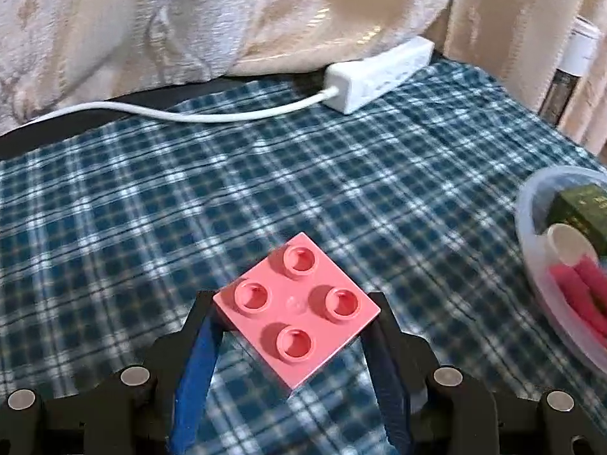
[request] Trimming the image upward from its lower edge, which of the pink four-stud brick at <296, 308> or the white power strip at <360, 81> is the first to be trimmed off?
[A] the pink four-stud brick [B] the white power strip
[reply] [A] the pink four-stud brick
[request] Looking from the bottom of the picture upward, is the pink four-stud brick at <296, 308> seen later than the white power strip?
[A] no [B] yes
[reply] [A] no
